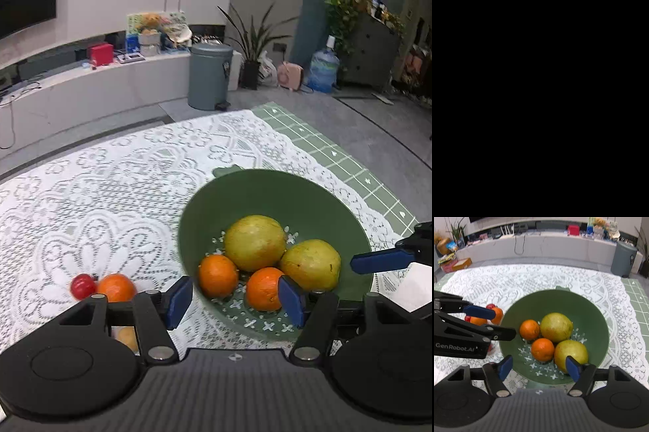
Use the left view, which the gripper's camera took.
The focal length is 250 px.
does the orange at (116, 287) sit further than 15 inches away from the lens no
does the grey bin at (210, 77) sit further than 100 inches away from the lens no
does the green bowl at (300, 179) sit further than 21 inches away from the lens no
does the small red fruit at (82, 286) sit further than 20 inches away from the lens no
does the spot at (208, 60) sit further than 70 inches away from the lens no
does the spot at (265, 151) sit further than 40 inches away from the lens no
